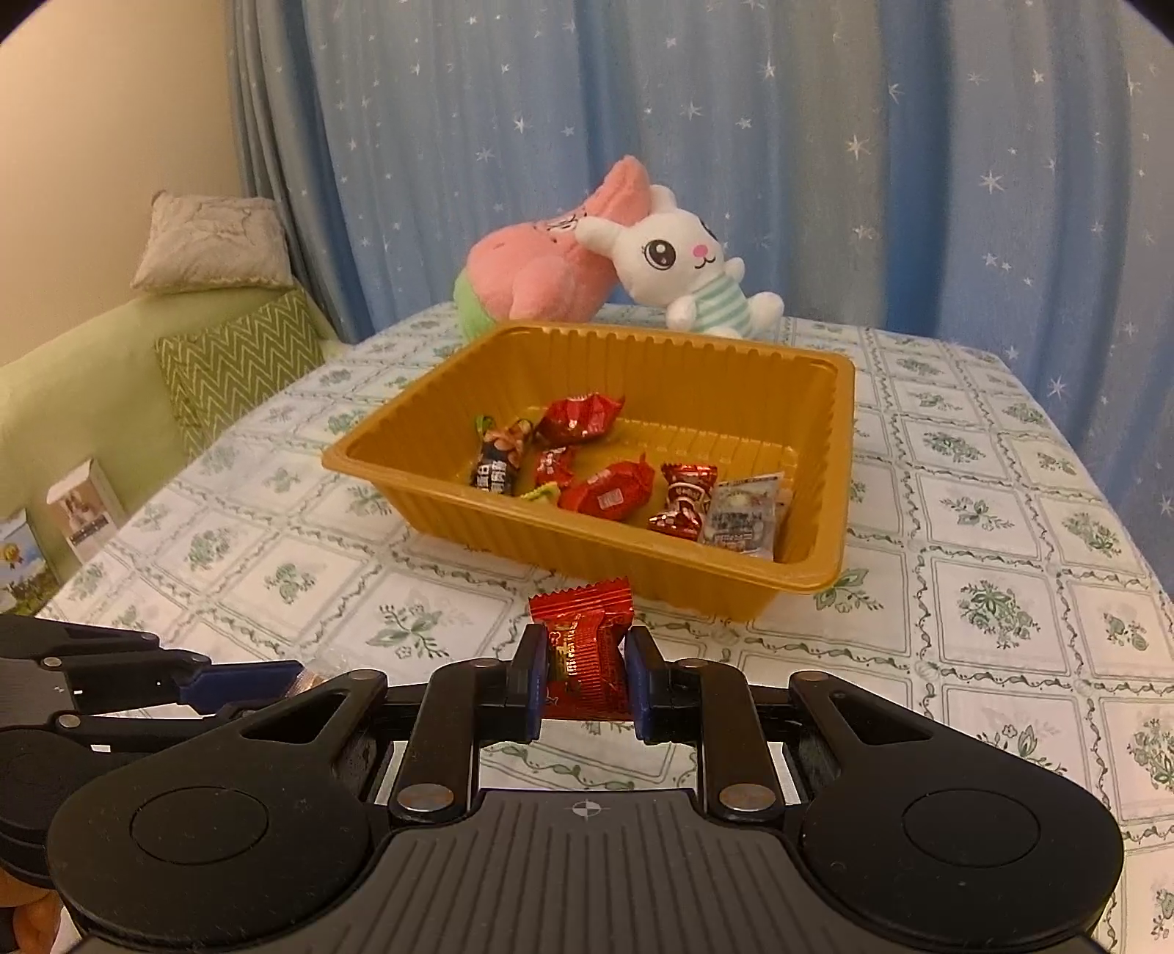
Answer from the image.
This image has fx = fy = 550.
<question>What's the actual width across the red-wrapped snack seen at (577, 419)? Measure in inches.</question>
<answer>That'd be about 1.2 inches.</answer>
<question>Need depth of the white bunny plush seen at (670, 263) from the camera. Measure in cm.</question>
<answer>43.9 centimeters or so.</answer>
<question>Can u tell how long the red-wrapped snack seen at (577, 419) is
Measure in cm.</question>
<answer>Around 5.7 centimeters long.</answer>
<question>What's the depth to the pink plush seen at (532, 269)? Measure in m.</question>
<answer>It's 0.441 meters away.</answer>
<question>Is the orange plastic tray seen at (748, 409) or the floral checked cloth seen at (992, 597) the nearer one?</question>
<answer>That would be the floral checked cloth.</answer>
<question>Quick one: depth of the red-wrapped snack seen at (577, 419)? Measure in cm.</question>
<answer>I'd say 36.1 centimeters.</answer>
